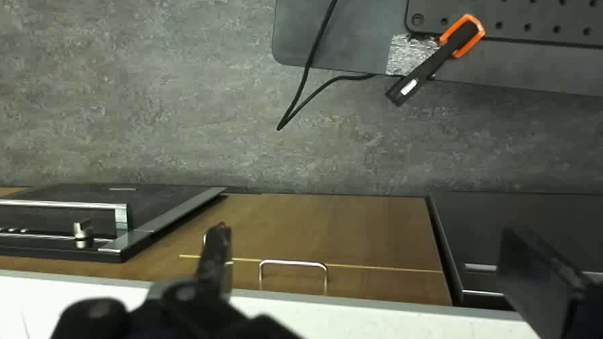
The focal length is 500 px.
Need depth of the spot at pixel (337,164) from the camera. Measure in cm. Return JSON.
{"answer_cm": 154.5}
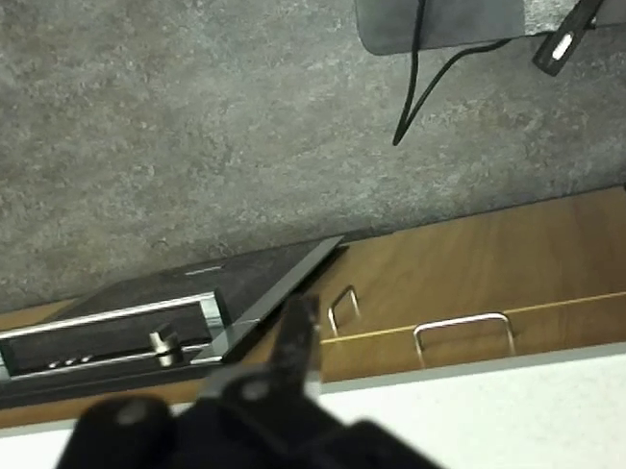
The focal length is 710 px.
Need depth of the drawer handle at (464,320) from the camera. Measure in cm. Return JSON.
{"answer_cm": 77.7}
